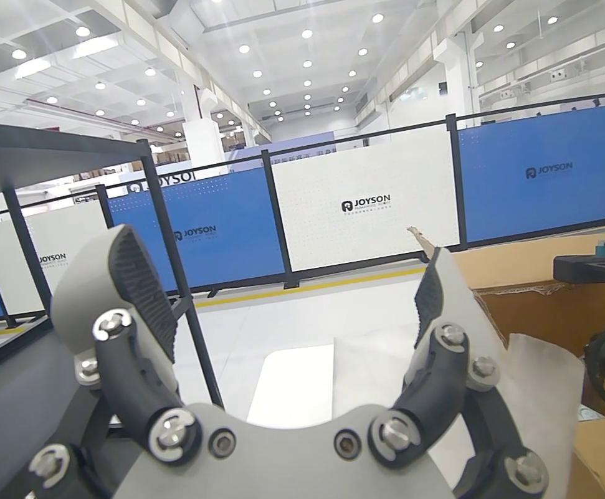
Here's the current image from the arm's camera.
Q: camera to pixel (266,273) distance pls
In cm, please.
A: around 262.3 cm
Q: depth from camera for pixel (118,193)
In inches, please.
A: around 98.0 in
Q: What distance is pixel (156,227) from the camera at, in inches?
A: around 97.8 in
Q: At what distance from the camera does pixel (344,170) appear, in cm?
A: around 239.0 cm
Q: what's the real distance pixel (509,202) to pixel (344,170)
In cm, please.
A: around 138.2 cm
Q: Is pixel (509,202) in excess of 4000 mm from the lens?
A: no
